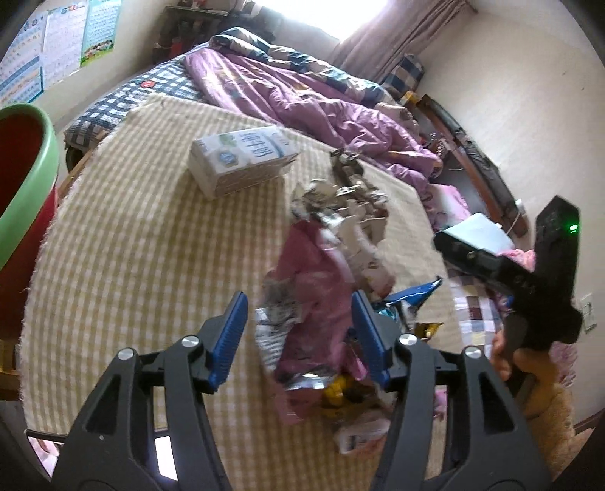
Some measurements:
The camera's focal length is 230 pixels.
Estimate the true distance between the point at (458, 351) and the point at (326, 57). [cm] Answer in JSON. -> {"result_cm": 291.2}
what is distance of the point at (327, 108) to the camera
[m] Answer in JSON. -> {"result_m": 0.965}
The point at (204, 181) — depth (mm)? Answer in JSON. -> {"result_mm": 195}
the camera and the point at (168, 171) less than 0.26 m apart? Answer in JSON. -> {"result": true}
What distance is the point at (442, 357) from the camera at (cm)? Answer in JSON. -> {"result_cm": 6.7}
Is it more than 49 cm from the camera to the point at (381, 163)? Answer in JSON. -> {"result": true}
